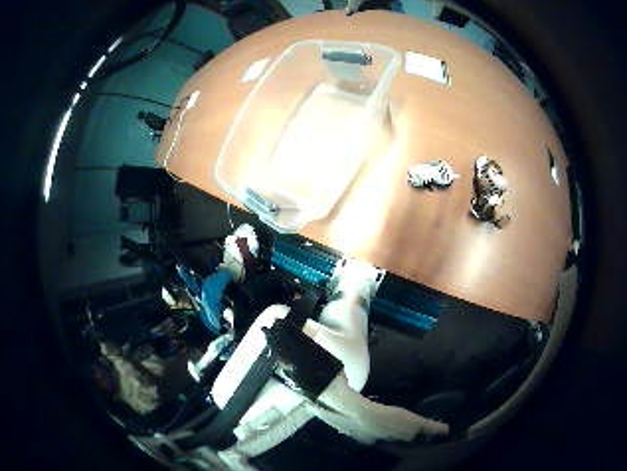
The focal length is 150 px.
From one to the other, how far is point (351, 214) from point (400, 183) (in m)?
0.15

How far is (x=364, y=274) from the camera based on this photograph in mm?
413

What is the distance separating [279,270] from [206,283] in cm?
30.8

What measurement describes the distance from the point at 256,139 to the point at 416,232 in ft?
1.63

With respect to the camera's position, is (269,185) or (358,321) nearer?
(358,321)

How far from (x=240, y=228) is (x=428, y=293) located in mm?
1326

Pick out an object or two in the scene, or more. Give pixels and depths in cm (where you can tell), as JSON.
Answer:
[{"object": "clear plastic container", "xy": [313, 121]}, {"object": "striped toy", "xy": [487, 188]}, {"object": "grey toy", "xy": [432, 177], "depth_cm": 26.4}]

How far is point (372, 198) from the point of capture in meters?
0.36

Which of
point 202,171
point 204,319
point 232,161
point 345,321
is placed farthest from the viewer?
point 202,171

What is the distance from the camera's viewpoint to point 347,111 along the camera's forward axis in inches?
13.74

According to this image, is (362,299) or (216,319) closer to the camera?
(362,299)

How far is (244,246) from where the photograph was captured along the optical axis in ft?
3.72

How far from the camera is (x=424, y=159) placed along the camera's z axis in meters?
0.30

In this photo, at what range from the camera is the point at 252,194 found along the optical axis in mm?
318

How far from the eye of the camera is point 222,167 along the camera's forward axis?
12.76 inches

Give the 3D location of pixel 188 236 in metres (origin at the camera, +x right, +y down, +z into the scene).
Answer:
(-2.369, 0.033, 2.298)

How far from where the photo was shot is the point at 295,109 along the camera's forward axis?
1.266 ft

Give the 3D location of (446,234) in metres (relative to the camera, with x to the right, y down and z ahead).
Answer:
(0.335, 0.000, 0.298)
